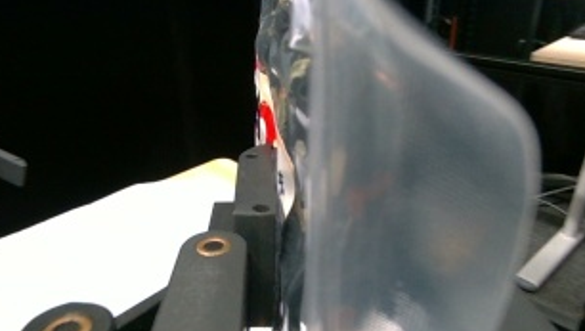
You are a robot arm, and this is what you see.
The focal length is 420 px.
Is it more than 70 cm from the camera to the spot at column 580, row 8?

Yep.

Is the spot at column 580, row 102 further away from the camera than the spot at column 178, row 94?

Yep.

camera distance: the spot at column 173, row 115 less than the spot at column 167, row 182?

Nope.

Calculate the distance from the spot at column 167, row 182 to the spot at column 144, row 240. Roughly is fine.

distance from the spot at column 167, row 182 to the spot at column 144, row 240 is roughly 15 cm

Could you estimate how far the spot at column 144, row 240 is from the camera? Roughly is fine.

The spot at column 144, row 240 is at a depth of 54 cm.

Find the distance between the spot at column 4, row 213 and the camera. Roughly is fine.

The range from the camera to the spot at column 4, row 213 is 116 cm.

